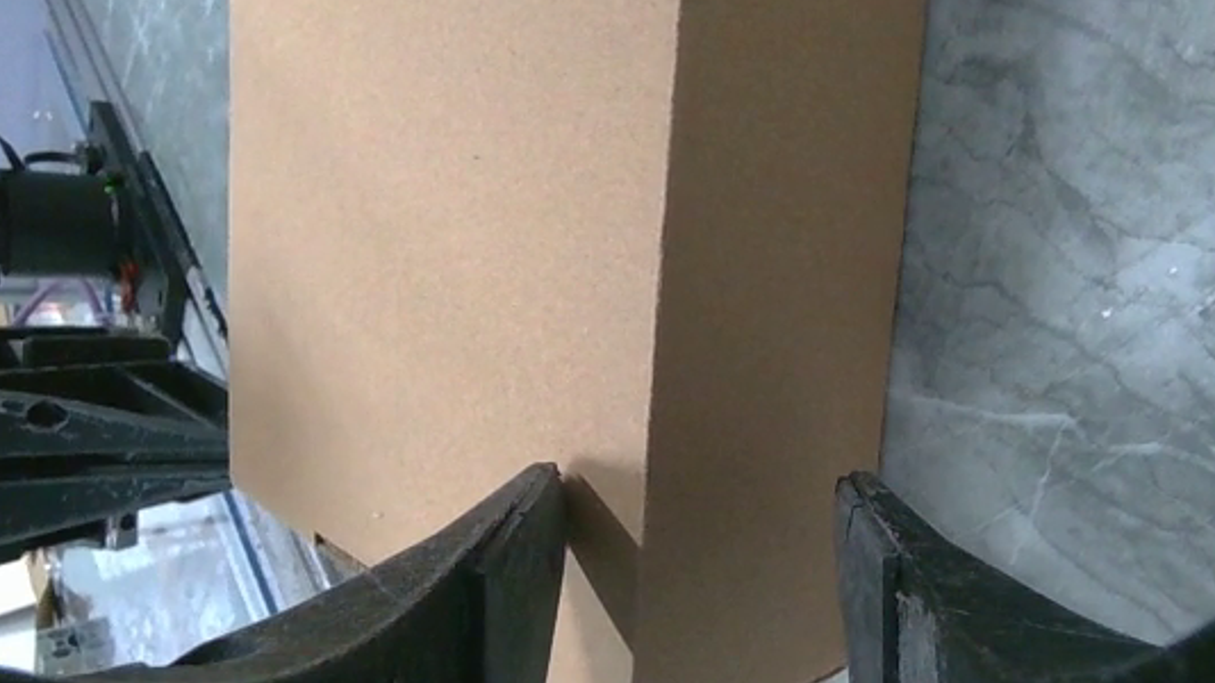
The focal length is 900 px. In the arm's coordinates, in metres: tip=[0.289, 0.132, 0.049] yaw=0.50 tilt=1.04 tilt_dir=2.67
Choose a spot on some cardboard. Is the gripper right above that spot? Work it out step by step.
Cardboard: pixel (572, 96)
Going straight down, the gripper lands at: (719, 477)
Offset right in the picture ≈ -0.012 m
Offset up in the picture ≈ 0.060 m
Picture right, in the arm's axes = (cos(yaw), sin(yaw)) = (cos(0.50), sin(0.50)) = (0.878, 0.479)
Picture up, in the arm's axes = (-sin(yaw), cos(yaw)) = (-0.479, 0.878)
Move = offset right * picture right + offset up * picture up = -0.012 * (0.878, 0.479) + 0.060 * (-0.479, 0.878) = (-0.039, 0.047) m
Goal = tip + move = (0.289, 0.132) + (-0.039, 0.047) = (0.250, 0.179) m
Distance to move = sqrt((-0.039)^2 + 0.047^2) = 0.061 m
Lined up (within 0.02 m)? 0.061 >= 0.02, so no
